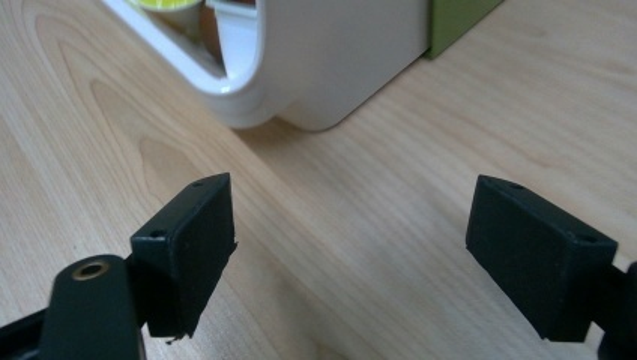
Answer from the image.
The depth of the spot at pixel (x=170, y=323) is 7 centimeters.
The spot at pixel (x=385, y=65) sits 16 centimeters from the camera.
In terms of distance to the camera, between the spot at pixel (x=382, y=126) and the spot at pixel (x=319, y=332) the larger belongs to the spot at pixel (x=382, y=126).
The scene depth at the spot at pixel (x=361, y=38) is 13 centimeters.
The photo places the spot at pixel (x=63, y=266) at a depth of 13 centimeters.
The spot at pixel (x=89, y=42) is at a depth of 21 centimeters.
